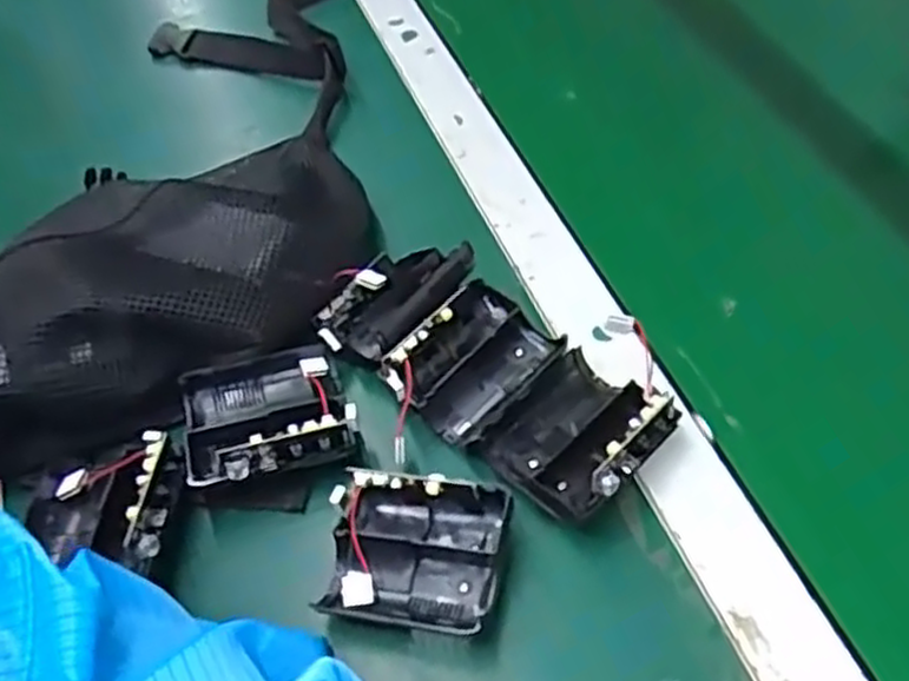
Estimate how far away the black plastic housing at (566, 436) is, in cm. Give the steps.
Edges: (658, 390), (545, 512)
Real size ≈ 8.1 cm
Size in the image = √((658 − 545)² + (512 − 390)²) = 166 px
Focal length ≈ 850 px
Distance from the camera = focal length × real size ÷ size in the image = 850 × 8.1 ÷ 166 = 41.5 cm
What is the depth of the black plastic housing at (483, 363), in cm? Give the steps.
Edges: (519, 307), (416, 410)
Real size ≈ 7.5 cm
Size in the image = √((519 − 416)² + (410 − 307)²) = 146 px
Distance from the camera = focal length × real size ÷ size in the image = 850 × 7.5 ÷ 146 = 43.7 cm
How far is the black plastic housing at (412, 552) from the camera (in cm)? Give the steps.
Edges: (332, 534), (505, 563)
Real size ≈ 7.9 cm
Size in the image = √((505 − 332)² + (563 − 534)²) = 175 px
Distance from the camera = focal length × real size ÷ size in the image = 850 × 7.9 ÷ 175 = 38.4 cm
